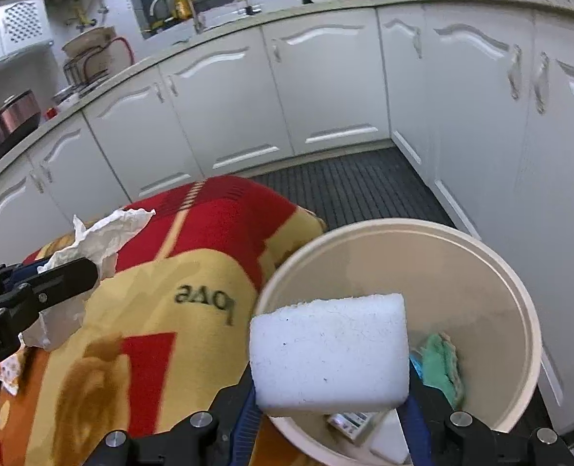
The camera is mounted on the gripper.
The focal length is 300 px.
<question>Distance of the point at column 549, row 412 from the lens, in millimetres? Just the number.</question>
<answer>344</answer>
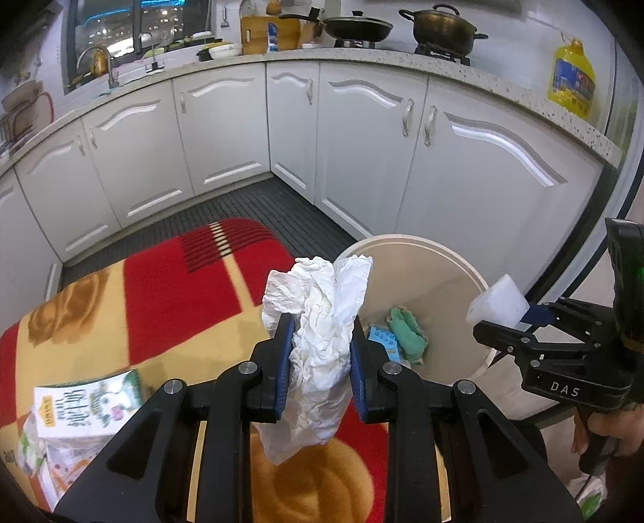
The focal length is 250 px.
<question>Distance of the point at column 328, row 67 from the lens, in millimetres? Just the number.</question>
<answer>651</answer>
